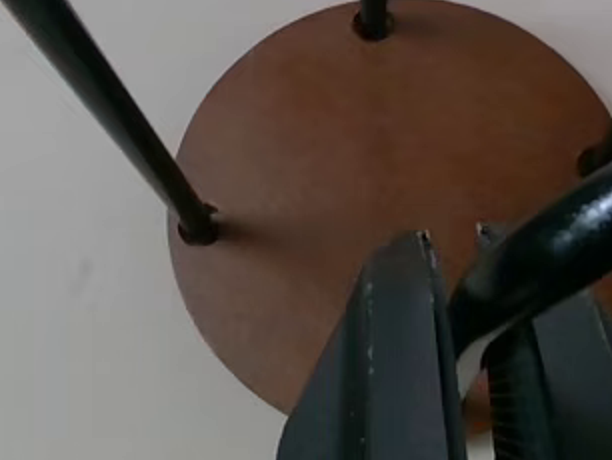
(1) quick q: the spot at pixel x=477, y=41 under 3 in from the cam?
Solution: no
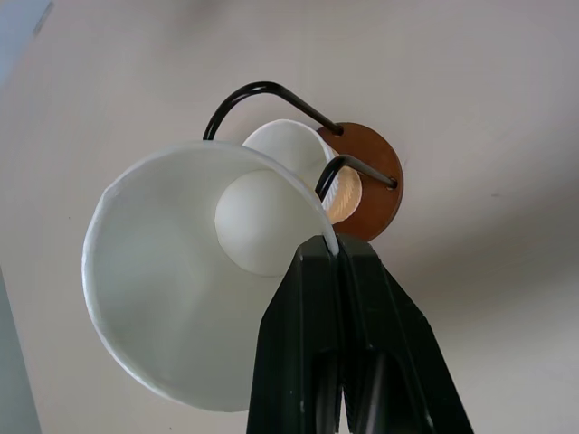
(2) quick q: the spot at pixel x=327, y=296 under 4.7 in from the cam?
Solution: yes
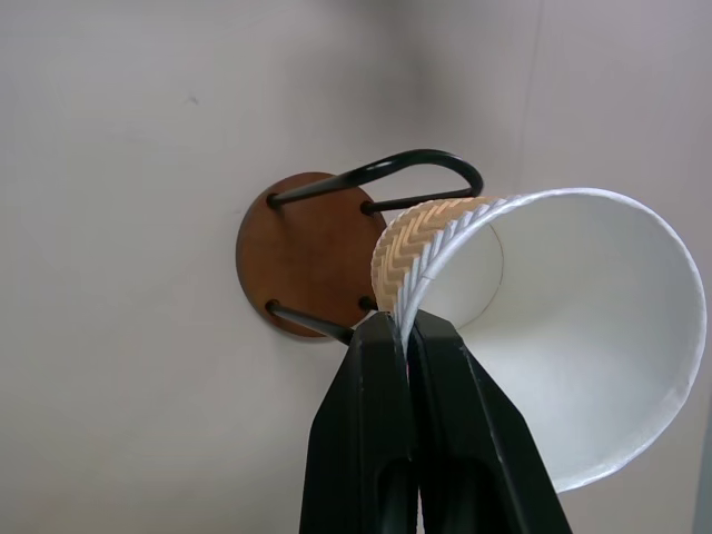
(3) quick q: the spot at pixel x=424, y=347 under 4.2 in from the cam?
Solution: yes
